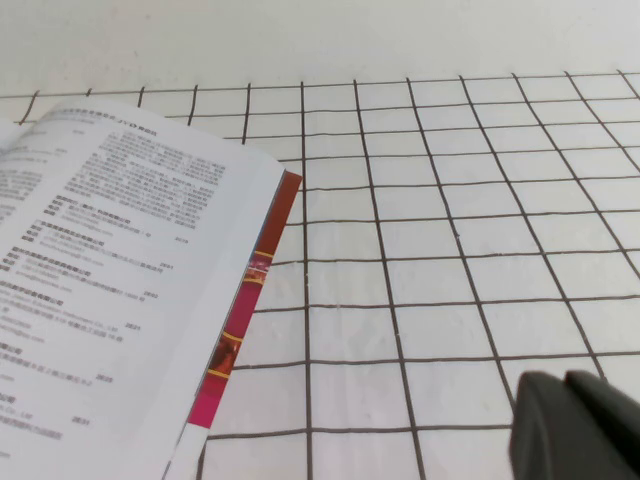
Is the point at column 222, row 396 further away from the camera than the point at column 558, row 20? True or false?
false
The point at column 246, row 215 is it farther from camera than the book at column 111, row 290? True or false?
true
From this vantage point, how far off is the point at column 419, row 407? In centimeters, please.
About 29.1cm from the camera.
